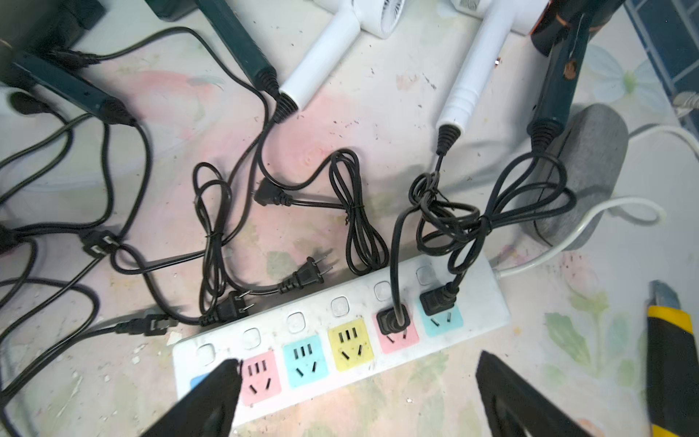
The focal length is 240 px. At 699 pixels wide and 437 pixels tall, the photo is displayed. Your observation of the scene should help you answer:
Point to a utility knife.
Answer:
(670, 359)

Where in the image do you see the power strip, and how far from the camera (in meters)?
[484,302], 0.221 meters

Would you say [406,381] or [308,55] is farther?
[308,55]

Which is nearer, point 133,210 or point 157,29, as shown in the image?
point 133,210

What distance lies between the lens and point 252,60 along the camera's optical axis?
291 millimetres

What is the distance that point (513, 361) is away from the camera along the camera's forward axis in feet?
0.767

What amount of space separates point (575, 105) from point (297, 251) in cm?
36.7

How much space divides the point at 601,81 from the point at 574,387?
1.086 feet

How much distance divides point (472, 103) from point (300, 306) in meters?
0.268

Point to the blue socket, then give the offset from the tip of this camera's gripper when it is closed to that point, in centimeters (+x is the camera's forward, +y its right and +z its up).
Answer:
[442, 323], offset (12.2, 8.0, -3.1)

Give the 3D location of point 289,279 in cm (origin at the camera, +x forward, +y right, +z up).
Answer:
(25.1, -6.3, -5.2)

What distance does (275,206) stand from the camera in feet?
0.929

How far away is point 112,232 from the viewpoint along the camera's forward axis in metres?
0.286

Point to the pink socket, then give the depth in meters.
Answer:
[411,336], 0.216 meters

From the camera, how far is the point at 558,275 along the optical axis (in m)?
0.250

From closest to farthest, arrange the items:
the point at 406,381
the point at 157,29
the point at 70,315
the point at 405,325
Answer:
1. the point at 405,325
2. the point at 406,381
3. the point at 70,315
4. the point at 157,29

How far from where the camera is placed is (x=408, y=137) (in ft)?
0.966

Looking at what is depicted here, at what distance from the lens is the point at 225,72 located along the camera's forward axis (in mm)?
333

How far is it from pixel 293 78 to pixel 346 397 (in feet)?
1.050

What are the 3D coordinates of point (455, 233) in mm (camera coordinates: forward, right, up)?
(175, 74, -6)

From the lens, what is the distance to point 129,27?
1.174 feet

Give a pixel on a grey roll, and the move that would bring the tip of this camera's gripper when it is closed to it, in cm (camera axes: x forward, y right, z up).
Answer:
[582,170], offset (13.9, 22.1, 9.9)
